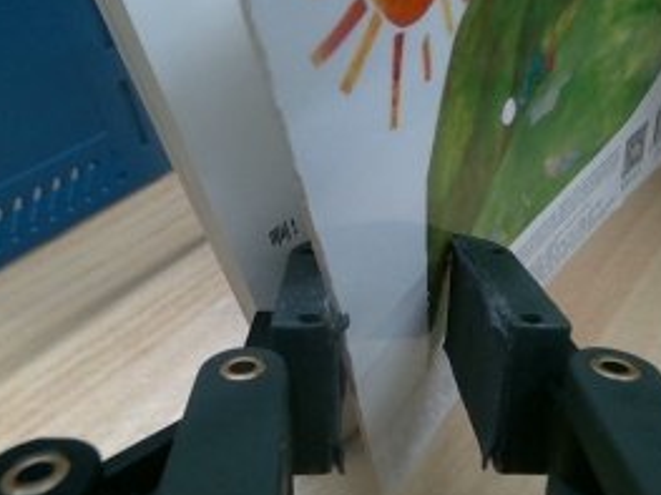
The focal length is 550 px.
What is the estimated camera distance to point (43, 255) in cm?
18.1

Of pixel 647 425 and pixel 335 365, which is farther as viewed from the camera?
pixel 335 365

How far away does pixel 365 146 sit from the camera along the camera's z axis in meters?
0.072

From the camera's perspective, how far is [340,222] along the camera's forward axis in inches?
2.87

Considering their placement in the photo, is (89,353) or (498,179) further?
(89,353)

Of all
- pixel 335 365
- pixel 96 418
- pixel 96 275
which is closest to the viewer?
pixel 335 365

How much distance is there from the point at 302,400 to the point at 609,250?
13.4 centimetres

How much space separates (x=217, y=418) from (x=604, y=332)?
4.99 inches

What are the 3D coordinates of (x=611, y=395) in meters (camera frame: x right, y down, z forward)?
(0.032, 0.017, 0.061)

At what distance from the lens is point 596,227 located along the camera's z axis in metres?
0.177

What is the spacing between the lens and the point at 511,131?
0.117 metres

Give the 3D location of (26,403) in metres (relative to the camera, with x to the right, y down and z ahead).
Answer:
(-0.080, 0.041, 0.145)

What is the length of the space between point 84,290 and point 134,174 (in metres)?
0.048

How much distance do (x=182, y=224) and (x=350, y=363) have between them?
0.121 m

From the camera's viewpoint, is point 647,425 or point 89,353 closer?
point 647,425

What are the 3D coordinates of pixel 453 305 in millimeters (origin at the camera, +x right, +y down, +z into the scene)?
(22, 10, 95)

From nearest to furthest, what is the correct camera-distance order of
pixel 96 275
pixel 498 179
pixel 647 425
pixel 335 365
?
pixel 647 425 → pixel 335 365 → pixel 498 179 → pixel 96 275

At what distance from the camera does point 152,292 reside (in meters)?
0.168

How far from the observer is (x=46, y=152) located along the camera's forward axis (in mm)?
169

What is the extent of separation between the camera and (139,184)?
0.199 meters

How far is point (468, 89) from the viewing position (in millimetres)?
100

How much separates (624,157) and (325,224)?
139 millimetres

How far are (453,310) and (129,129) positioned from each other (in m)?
0.137
